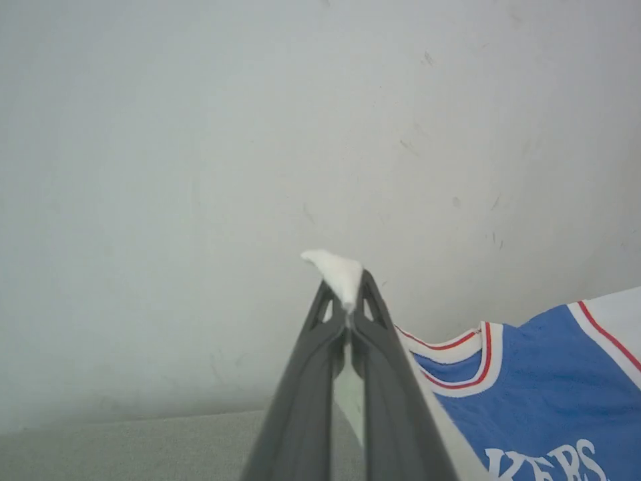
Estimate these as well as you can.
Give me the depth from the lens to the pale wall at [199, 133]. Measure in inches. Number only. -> 14
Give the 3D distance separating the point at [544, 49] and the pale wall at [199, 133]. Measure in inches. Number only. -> 16
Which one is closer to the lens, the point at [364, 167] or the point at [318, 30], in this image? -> point at [318, 30]
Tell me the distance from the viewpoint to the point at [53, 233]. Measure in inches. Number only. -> 15
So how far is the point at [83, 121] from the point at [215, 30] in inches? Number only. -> 6
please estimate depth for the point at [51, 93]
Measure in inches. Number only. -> 13
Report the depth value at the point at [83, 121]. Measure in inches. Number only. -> 14
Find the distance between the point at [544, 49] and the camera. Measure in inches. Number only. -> 14
